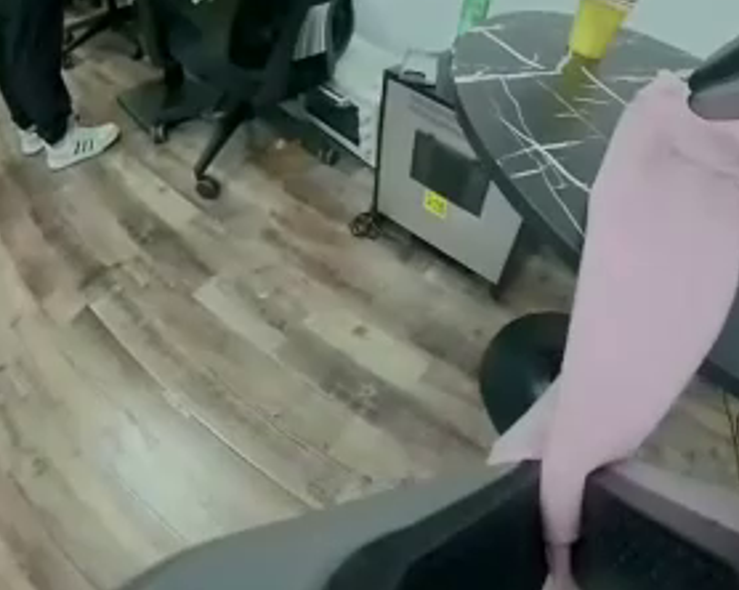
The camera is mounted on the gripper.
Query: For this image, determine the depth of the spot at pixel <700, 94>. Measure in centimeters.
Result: 20.9
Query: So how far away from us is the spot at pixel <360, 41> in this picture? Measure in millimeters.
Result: 1309
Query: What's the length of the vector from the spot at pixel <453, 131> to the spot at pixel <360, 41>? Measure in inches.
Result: 30.6
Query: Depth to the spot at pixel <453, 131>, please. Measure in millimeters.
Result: 792
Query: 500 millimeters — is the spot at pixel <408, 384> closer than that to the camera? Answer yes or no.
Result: no
